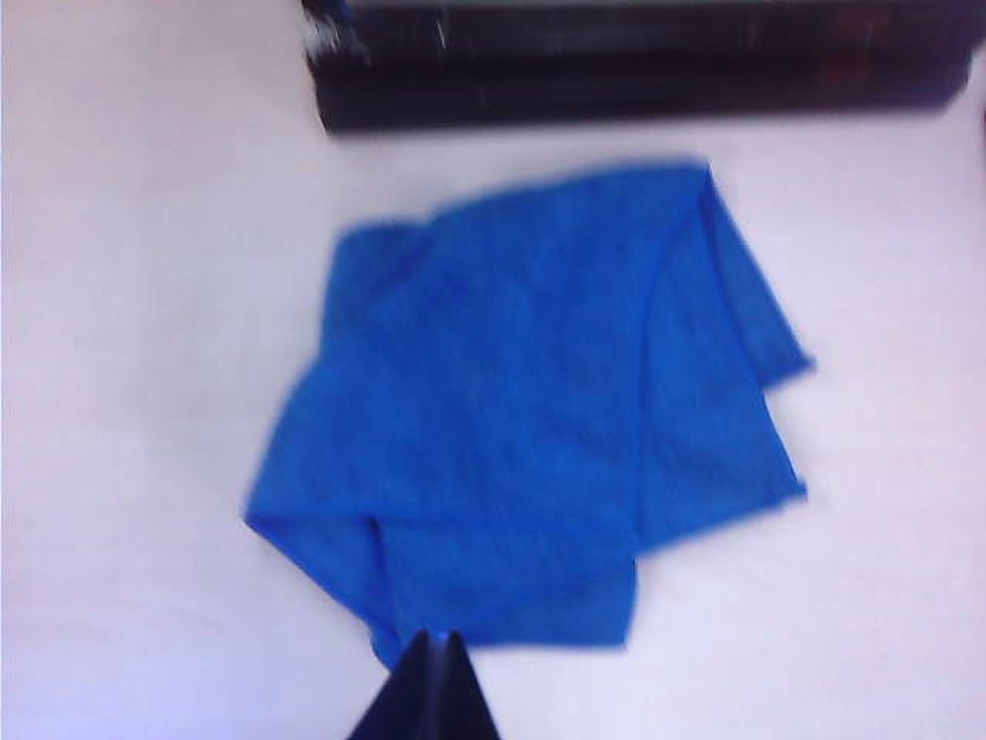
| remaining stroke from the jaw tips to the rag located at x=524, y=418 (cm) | 17.7 |
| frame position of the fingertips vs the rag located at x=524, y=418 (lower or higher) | lower |
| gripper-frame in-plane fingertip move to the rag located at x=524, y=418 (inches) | 0.6 to the right; 3.5 down |
